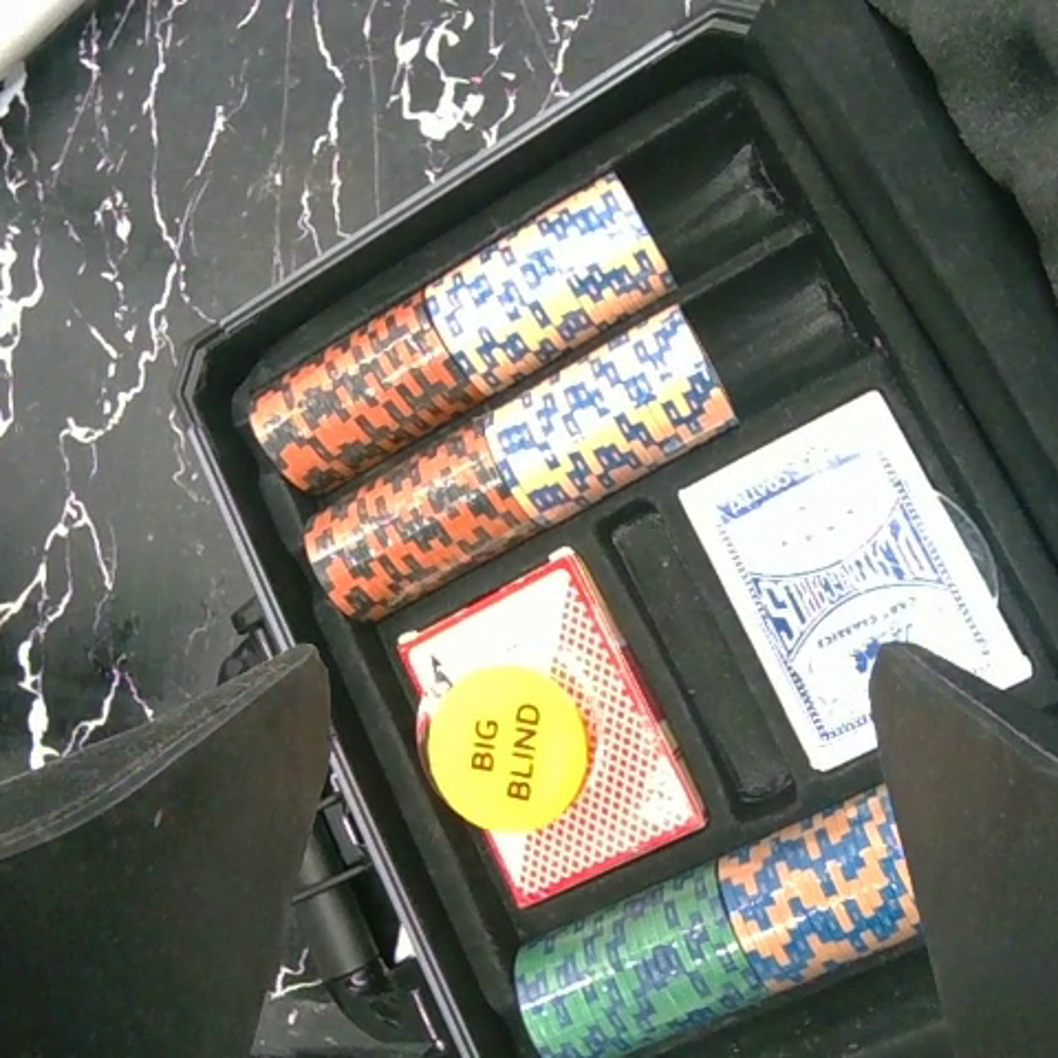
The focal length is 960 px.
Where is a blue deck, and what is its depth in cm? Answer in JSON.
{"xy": [847, 574], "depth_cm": 27.1}
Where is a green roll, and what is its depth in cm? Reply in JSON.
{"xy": [715, 937], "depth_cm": 25.9}
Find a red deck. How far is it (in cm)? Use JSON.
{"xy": [605, 805], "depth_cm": 28.5}
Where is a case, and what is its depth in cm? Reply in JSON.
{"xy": [792, 298], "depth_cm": 28.5}
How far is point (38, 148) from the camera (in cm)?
37.8
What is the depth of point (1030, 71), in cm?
22.6
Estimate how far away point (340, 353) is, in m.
0.292
